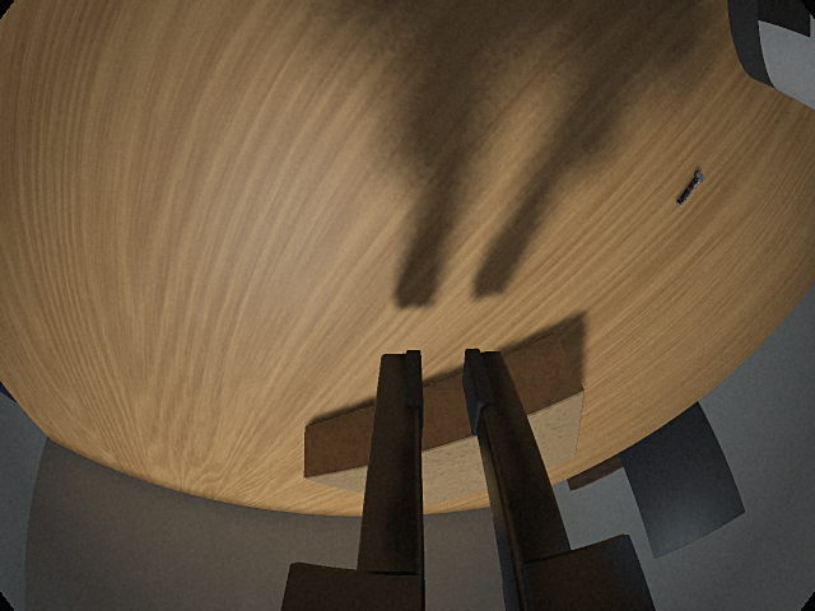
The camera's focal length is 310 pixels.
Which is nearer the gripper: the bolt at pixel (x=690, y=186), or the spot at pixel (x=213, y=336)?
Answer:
spot at pixel (x=213, y=336)
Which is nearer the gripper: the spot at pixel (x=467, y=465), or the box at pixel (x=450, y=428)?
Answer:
box at pixel (x=450, y=428)
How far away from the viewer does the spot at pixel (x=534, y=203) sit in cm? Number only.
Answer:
9.1
